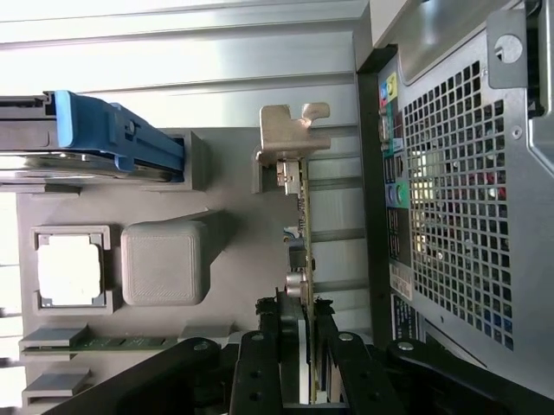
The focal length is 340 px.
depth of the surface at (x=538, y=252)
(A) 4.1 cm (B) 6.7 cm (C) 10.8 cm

C

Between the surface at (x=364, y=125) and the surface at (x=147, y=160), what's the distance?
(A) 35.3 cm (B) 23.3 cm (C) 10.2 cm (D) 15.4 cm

D

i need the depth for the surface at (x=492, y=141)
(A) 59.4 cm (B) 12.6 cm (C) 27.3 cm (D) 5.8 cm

B

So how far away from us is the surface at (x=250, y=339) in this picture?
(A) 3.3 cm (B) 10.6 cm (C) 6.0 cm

B

